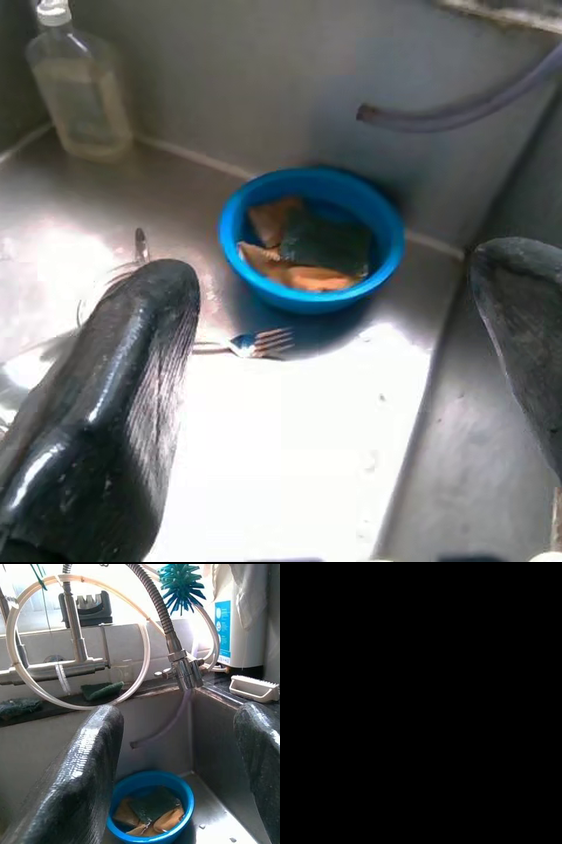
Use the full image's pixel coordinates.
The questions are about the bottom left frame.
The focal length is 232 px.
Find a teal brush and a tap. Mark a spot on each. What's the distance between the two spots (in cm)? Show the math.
Teal brush: at (181, 584), depth ≈ 29.0 cm
Tap: at (181, 672), depth ≈ 29.2 cm
Difference across the image ≈ 11.1 cm
Depth difference = 29.2 - 29.0 = 0.2 cm
Distance = sqrt(difference across the image^2 + depth difference^2) = sqrt(11.1^2 + 0.2^2) = 11.1 cm
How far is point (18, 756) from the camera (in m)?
0.39
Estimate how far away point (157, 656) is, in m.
0.48
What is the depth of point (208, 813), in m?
0.43
